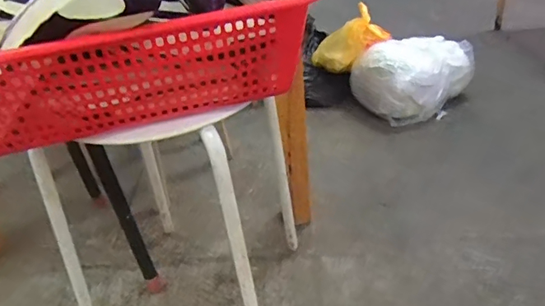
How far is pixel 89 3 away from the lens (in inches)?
16.59

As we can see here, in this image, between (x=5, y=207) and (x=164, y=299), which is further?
(x=5, y=207)

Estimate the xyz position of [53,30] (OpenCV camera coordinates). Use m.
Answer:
(-0.192, -0.107, 0.439)

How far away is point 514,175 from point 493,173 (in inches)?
2.51

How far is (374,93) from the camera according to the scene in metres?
1.33

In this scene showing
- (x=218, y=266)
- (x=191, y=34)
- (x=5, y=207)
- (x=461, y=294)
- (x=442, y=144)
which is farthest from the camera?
(x=442, y=144)

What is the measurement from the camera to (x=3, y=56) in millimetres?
439

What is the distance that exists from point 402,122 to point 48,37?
1045mm

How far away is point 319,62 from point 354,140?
0.951 ft

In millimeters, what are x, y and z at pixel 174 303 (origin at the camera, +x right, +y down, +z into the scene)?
(-167, 259, 860)

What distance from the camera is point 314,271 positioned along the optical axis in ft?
2.95

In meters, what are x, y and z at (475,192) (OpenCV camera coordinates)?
(0.435, 0.084, 1.074)

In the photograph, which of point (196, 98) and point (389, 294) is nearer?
point (196, 98)

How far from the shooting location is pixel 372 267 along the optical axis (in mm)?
894

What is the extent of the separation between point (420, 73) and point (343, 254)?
22.92 inches

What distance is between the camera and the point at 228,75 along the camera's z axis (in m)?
0.52

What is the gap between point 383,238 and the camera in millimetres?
948

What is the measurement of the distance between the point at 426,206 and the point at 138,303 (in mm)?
608

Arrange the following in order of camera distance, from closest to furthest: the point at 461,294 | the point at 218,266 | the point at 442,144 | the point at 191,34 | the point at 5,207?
the point at 191,34
the point at 461,294
the point at 218,266
the point at 5,207
the point at 442,144

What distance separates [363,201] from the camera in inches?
42.60

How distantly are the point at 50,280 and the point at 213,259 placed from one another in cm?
29.4

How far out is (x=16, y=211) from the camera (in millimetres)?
1066

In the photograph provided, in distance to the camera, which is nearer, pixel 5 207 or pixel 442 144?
pixel 5 207
